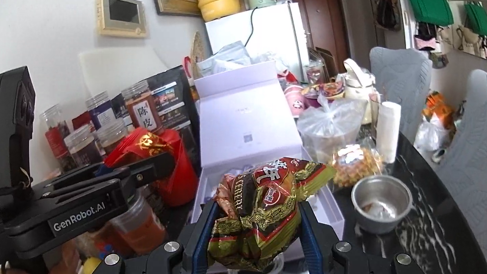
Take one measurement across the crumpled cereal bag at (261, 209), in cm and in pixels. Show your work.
Real size ≈ 5.2 cm
Edge pixels: (218, 184), (298, 231)
Size in pixels = sqrt((298 - 218)^2 + (231 - 184)^2) = 93 px
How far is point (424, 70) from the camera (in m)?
0.455
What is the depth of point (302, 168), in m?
0.123
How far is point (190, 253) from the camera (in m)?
0.071
